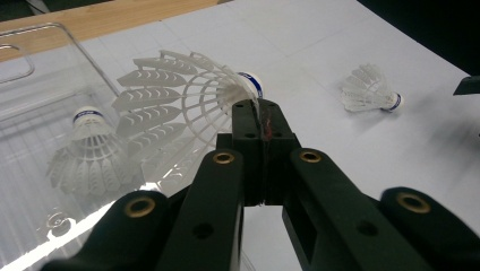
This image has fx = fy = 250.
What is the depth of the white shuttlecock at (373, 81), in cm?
31.8
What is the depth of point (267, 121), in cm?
10.4
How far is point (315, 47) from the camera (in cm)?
39.4
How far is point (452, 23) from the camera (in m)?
0.482
